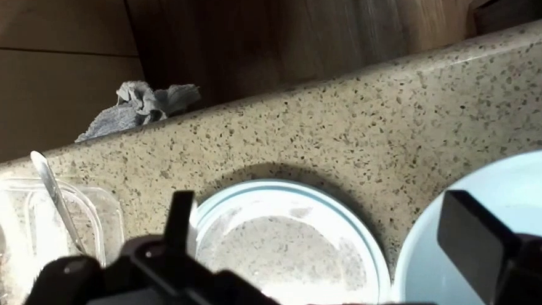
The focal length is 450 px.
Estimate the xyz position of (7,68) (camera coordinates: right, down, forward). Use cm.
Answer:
(-43.4, -13.8, 71.7)

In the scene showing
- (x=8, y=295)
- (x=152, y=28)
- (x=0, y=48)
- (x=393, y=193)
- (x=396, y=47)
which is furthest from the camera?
(x=152, y=28)

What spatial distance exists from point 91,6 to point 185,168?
30.67 inches

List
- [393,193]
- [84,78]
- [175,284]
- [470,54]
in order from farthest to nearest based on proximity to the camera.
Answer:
[84,78]
[393,193]
[470,54]
[175,284]

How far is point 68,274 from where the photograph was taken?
0.100 m

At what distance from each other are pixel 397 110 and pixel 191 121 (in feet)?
0.559

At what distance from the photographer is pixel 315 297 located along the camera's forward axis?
394 millimetres

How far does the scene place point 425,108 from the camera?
1.152ft

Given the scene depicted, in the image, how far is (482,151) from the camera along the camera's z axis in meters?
0.349

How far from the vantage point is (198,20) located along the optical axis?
1227 mm

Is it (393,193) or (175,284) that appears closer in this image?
(175,284)

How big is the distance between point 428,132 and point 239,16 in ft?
3.096

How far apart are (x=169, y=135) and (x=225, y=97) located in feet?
2.809

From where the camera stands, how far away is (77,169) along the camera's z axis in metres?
0.421

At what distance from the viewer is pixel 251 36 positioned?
1210 millimetres

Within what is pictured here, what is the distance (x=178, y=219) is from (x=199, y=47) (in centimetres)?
115.8

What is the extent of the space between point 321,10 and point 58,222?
917 mm

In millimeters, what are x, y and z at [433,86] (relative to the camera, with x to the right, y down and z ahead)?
(120, -49, 348)

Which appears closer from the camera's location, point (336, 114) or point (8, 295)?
point (336, 114)

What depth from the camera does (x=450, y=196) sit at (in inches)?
6.22

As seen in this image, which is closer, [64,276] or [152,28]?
[64,276]

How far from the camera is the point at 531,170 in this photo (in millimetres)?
294

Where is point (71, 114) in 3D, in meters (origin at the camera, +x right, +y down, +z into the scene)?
(-0.387, -0.074, 0.851)
